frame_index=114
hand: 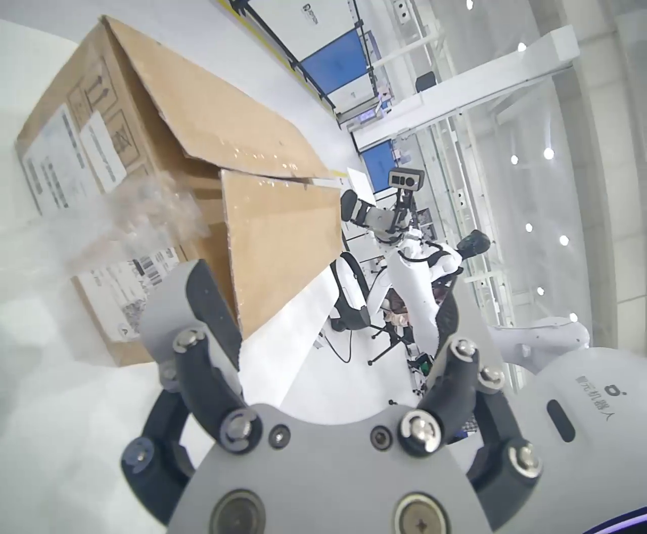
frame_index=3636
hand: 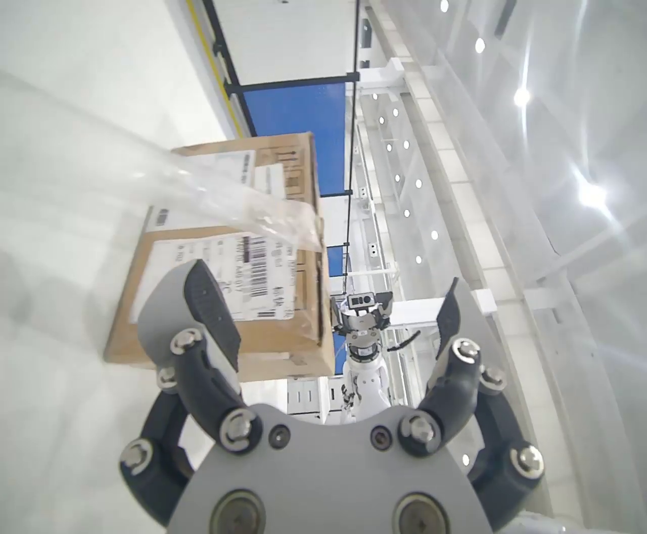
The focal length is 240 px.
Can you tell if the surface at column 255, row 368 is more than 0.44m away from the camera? no
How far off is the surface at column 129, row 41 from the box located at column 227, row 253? about 0.23m
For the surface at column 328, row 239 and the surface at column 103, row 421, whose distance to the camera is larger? the surface at column 328, row 239
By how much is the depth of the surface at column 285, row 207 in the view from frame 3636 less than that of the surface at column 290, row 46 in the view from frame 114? 2.82m
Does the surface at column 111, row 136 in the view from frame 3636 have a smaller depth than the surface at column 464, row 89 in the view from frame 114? yes
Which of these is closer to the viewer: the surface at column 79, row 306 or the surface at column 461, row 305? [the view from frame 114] the surface at column 461, row 305
